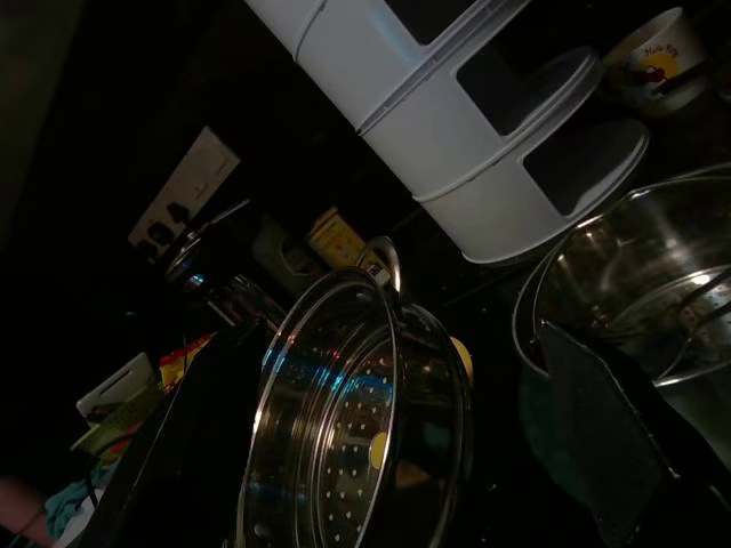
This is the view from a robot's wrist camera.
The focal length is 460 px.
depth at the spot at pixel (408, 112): 17.2 in.
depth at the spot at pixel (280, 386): 12.5 in.
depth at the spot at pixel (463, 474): 7.3 in.
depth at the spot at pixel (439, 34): 15.5 in.
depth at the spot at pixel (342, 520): 10.2 in.
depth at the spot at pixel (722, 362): 6.3 in.
